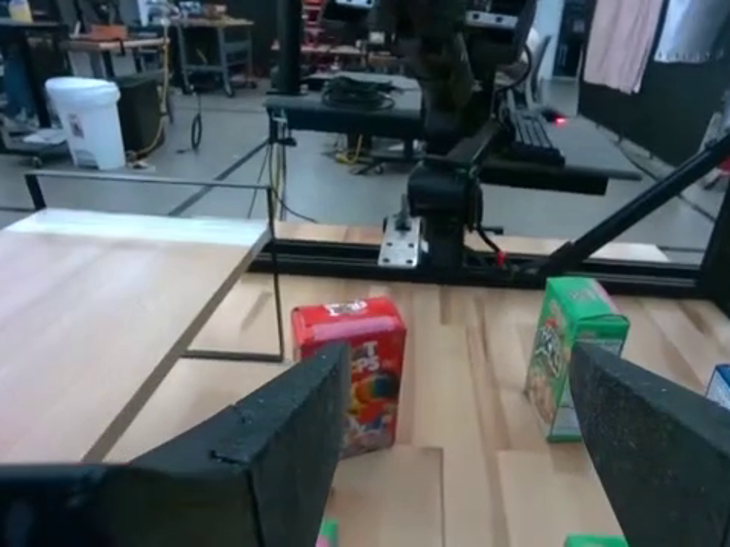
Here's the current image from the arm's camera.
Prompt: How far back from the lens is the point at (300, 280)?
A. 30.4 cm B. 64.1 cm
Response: B

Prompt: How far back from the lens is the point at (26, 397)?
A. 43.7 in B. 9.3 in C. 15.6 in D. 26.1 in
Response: B

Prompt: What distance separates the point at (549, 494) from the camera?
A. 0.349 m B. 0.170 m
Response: A

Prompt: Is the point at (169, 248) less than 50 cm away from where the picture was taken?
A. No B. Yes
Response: B

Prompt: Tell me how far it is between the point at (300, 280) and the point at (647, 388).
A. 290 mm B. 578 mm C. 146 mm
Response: B

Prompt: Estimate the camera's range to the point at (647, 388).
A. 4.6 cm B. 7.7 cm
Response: B

